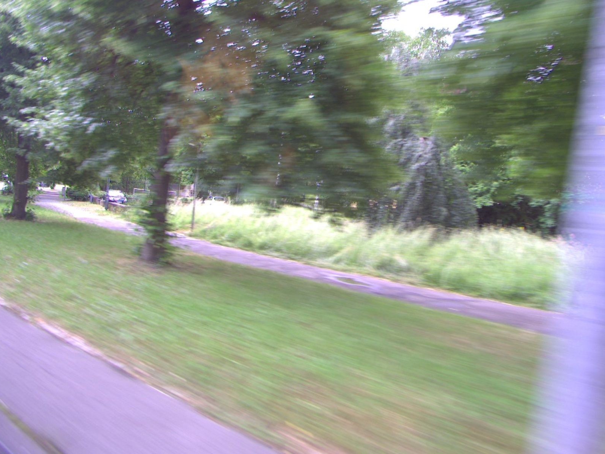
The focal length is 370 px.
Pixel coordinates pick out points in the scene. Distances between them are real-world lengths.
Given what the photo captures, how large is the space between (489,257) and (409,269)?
11.4 ft

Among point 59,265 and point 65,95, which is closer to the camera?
point 59,265

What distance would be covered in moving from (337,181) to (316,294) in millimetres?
2141

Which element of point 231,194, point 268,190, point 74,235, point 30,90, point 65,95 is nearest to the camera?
point 268,190

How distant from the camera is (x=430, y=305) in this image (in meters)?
8.12

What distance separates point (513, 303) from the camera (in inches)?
357

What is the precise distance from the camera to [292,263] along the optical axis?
39.8 feet

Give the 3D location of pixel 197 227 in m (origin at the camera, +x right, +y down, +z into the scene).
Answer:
(-4.75, 0.05, 17.08)

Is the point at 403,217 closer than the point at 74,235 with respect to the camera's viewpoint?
No

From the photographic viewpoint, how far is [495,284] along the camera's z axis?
9.68m

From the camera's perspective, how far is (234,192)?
19.8 feet

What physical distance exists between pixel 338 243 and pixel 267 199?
28.3ft

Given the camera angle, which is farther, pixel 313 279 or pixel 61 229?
pixel 61 229

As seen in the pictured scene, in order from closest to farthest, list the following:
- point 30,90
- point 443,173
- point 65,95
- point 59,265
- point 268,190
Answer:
1. point 268,190
2. point 59,265
3. point 65,95
4. point 30,90
5. point 443,173

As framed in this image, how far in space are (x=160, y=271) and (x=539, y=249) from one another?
14.1 meters

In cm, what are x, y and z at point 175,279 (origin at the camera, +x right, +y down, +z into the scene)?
(-212, 85, 628)

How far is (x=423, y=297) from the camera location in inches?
342

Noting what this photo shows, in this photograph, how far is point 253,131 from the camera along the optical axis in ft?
18.4

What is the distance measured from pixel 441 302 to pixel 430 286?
1.81m

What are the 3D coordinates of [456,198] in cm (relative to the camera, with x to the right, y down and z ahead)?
(716, -130, 1719)

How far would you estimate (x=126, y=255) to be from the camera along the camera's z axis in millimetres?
8535

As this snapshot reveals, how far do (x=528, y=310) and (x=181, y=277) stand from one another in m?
7.70

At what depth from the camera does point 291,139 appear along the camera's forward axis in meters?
5.83
